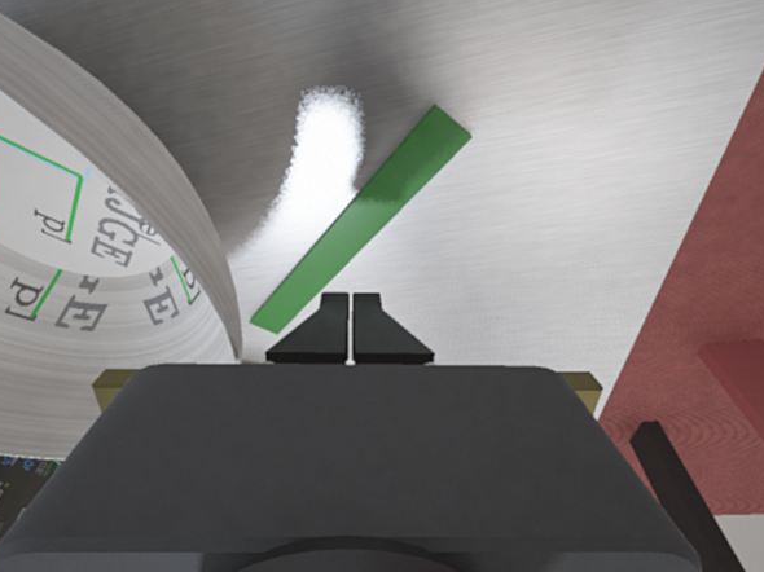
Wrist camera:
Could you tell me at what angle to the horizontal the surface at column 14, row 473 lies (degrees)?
90°

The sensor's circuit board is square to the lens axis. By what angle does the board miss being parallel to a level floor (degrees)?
46°

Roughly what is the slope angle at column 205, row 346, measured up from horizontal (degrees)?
60°

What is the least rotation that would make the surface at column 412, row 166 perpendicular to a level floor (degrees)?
90°

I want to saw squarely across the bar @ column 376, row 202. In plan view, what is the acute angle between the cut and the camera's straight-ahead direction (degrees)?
51°

